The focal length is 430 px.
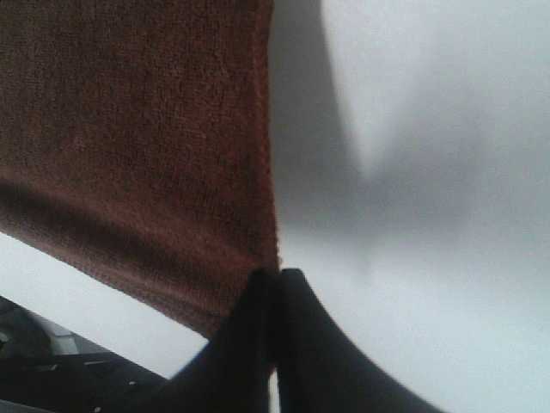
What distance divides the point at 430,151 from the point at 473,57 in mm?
27

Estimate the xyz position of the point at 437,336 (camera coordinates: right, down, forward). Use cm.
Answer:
(5.7, 5.1, 15.3)

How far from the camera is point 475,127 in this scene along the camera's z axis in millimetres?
114

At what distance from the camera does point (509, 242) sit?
125 millimetres

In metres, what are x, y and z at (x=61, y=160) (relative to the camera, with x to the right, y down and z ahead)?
(-0.086, -0.013, 0.174)

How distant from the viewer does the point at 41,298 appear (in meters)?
0.287

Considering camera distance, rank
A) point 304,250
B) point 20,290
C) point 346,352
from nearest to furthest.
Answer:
point 346,352
point 304,250
point 20,290

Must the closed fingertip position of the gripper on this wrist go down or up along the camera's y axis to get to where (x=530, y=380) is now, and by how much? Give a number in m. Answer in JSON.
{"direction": "down", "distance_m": 0.032}

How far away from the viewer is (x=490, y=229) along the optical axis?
0.126 meters

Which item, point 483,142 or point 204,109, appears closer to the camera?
point 483,142

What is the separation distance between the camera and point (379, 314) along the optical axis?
0.526ft

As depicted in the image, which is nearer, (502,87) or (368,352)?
(502,87)

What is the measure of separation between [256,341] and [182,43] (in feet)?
0.305

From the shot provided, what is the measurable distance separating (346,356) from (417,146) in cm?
6.9

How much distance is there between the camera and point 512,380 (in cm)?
14.7

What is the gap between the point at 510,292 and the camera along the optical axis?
13.2 cm

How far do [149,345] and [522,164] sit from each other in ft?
0.714

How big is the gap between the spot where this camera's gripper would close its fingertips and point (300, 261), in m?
0.047

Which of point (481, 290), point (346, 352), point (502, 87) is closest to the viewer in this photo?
point (346, 352)

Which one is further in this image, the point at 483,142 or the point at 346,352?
the point at 483,142

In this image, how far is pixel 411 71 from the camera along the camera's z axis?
115 millimetres

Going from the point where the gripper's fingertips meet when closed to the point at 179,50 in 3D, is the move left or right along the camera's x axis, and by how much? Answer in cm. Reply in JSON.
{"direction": "left", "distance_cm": 3.0}

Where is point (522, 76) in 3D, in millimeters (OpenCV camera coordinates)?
(59, -28, 104)

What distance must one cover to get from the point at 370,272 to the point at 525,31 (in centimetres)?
8.7

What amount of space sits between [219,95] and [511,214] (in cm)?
9.1

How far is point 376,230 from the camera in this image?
14.3cm

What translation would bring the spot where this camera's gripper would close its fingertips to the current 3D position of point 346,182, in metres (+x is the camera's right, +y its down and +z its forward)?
(0.023, -0.034, 0.019)
